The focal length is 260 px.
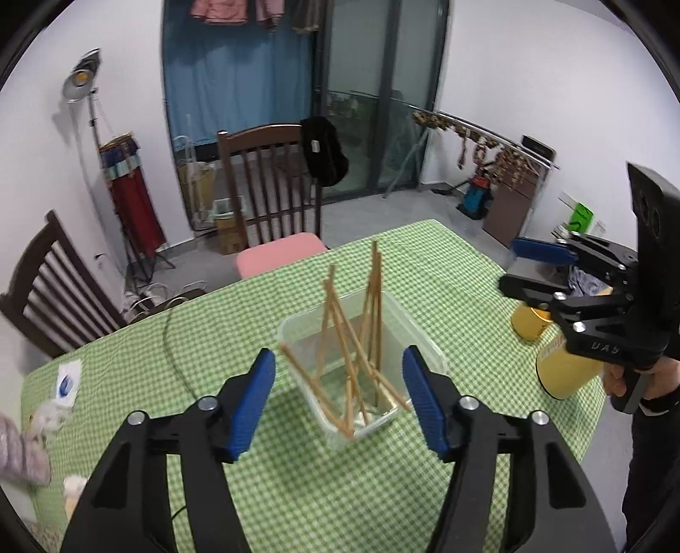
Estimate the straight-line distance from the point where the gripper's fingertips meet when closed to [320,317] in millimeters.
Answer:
183

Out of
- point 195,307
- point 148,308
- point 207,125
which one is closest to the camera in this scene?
point 195,307

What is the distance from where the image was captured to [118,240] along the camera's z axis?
1.205 m

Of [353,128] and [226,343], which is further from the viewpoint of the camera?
[353,128]

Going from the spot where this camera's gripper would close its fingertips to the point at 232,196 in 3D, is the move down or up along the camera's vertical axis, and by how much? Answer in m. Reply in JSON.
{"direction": "up", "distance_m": 0.378}

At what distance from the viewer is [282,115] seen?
98.46 inches

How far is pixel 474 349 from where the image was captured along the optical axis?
47.4 centimetres

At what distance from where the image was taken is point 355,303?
0.331 metres

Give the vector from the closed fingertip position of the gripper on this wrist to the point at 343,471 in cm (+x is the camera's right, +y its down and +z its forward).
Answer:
(0.9, 23.9, 18.5)

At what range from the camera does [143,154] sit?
1.073 metres

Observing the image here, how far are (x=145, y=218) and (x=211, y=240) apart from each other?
68.5cm

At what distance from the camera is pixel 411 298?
56.0cm

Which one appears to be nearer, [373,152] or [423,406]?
[423,406]

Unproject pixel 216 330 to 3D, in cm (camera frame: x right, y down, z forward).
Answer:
(-23.7, 8.6, 47.0)

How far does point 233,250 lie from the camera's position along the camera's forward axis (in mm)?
1767

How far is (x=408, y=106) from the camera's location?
6.430 ft

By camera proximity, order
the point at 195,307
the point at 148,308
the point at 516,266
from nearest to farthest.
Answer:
the point at 195,307, the point at 148,308, the point at 516,266

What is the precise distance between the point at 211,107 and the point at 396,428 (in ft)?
10.023

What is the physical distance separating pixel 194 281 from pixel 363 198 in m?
1.702

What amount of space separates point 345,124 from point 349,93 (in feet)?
0.934

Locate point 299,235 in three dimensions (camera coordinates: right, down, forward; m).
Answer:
(-0.167, -0.228, 1.140)

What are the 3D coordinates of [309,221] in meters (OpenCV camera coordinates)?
(-0.226, -0.533, 2.105)

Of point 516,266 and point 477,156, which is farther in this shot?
point 516,266

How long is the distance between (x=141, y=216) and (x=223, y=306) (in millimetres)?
1166

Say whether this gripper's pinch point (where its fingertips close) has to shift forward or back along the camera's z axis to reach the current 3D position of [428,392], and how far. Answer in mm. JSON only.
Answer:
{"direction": "back", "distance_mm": 43}

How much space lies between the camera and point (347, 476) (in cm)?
31.1

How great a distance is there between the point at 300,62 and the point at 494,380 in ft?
10.453
